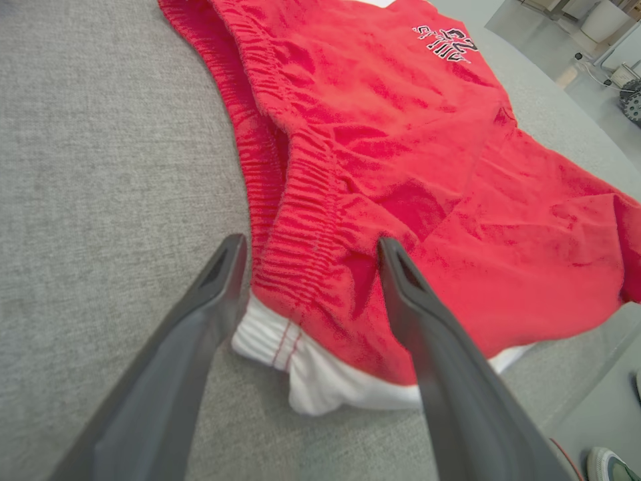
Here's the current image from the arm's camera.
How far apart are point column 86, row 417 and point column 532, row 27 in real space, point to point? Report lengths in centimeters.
about 405.5 centimeters
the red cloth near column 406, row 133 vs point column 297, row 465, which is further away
the red cloth near column 406, row 133
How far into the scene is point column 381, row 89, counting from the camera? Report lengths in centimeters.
about 19.3 centimeters
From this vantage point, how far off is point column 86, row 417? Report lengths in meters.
about 0.082 meters
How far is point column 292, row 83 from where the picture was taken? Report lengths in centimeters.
about 15.1 centimeters
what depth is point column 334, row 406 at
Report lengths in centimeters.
about 10.7 centimeters
